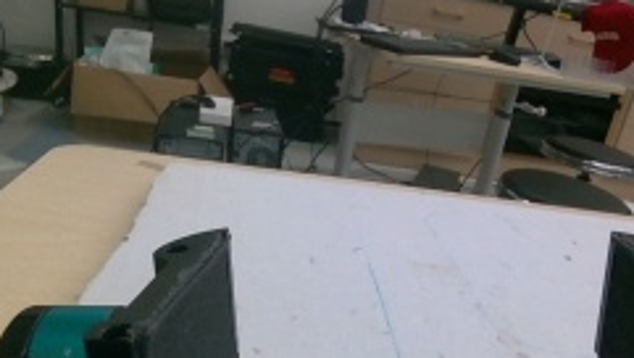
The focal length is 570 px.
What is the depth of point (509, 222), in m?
0.432
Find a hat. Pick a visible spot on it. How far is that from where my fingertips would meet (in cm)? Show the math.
Where the fingertips would meet: at (412, 280), depth ≈ 11.4 cm
Hat: at (616, 22), depth ≈ 164.0 cm
Forward = object depth - fingertip depth = 164.0 - 11.4 = 152.6 cm
Right of the fingertips ≈ 72.1 cm
Down from the fingertips ≈ -64.2 cm
Straight-line distance = sqrt(forward^2 + right^2 + down^2) = sqrt(152.6^2 + 72.1^2 + (-64.2)^2) = 180.6 cm
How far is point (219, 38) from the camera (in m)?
2.796
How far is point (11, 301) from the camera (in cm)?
27.1
